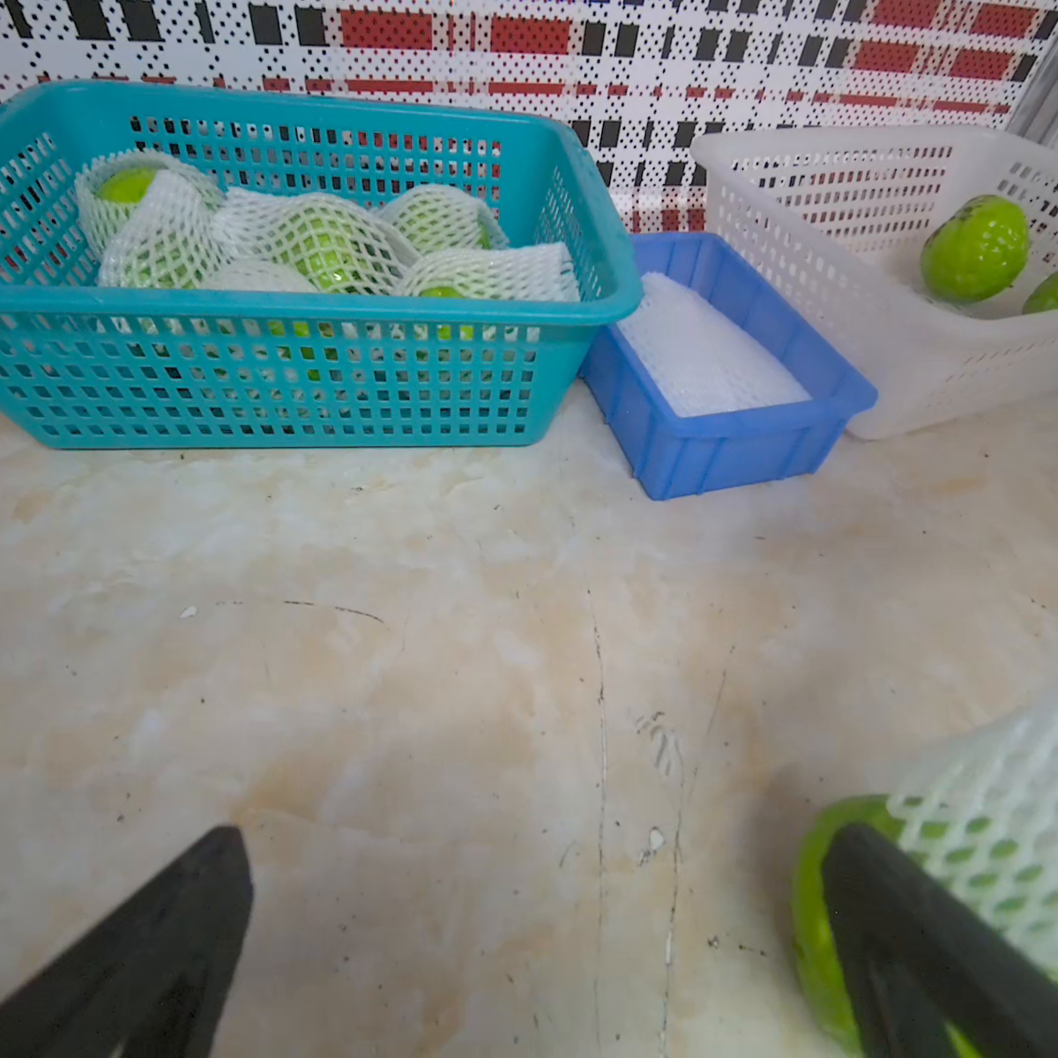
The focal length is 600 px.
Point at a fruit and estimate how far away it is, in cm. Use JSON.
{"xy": [975, 251], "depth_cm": 48.7}
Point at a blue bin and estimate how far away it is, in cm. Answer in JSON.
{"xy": [704, 453], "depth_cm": 32.2}
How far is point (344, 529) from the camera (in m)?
0.31
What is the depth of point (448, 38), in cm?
46.5
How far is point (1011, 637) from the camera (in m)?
0.31
